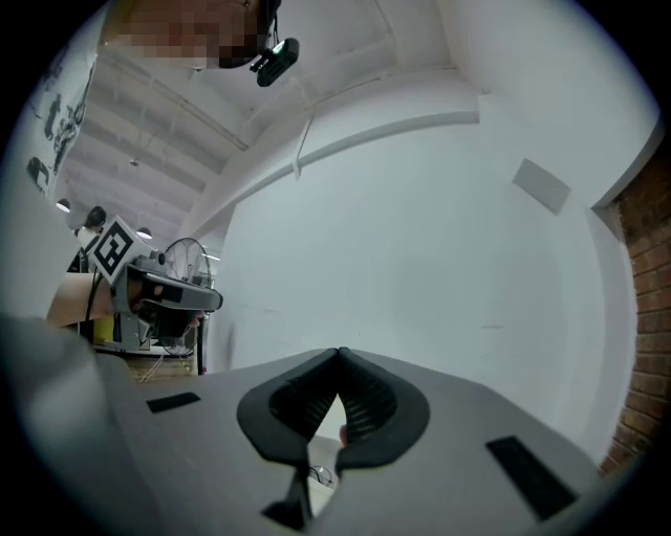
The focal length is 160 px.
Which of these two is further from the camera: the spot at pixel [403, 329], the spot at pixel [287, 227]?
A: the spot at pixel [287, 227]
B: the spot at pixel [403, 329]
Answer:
A
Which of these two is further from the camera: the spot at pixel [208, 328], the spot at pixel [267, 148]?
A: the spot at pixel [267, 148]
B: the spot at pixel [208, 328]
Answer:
A
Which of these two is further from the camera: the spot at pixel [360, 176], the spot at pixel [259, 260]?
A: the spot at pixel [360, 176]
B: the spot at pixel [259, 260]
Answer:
B
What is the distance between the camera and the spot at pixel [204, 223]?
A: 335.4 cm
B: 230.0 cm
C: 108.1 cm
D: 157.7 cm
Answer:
B
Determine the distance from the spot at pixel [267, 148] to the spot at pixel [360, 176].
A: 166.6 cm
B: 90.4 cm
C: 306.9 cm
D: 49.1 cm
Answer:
A
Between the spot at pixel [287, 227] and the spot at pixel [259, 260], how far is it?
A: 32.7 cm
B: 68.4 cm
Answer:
A
